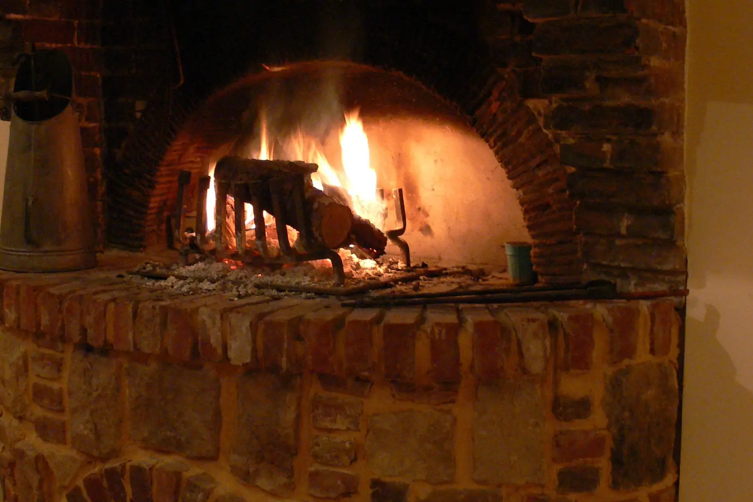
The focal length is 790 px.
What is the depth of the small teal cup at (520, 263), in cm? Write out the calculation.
Opposite edges: (517, 241), (523, 285)
Real span ≈ 13.9 cm
Span in pixels = sqrt((523 - 517)^2 + (285 - 241)^2) = 44 px
Depth = focal length * real span / span in pixels = 790 * 13.9 / 44 = 249.6 cm
